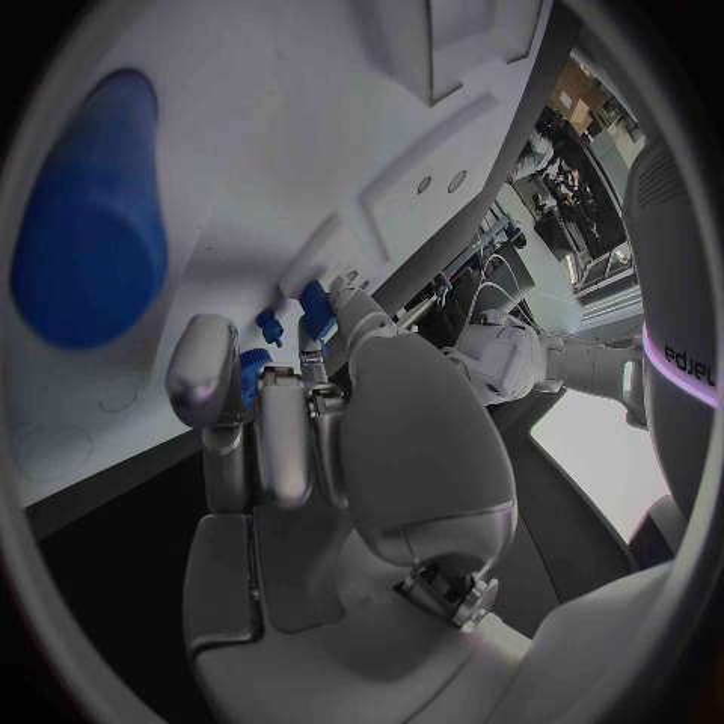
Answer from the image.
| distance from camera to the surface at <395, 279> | 32 cm. |
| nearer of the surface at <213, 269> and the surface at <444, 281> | The surface at <213, 269>. |
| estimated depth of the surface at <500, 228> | 103 cm. |
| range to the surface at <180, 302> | 6 cm. |
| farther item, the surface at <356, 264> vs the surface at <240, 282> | The surface at <356, 264>. |
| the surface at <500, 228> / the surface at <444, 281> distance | 51 cm. |
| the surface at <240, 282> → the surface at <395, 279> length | 27 cm. |
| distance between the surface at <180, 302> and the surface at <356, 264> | 12 cm. |
